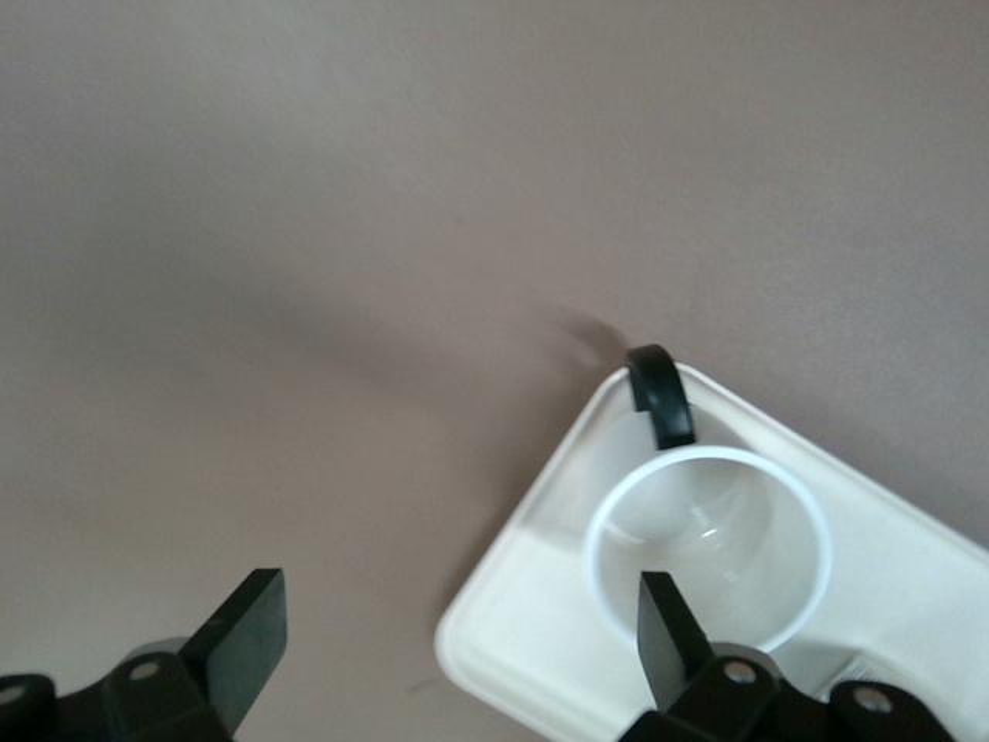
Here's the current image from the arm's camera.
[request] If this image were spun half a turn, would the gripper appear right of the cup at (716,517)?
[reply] yes
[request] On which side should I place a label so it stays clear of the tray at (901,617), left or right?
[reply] left
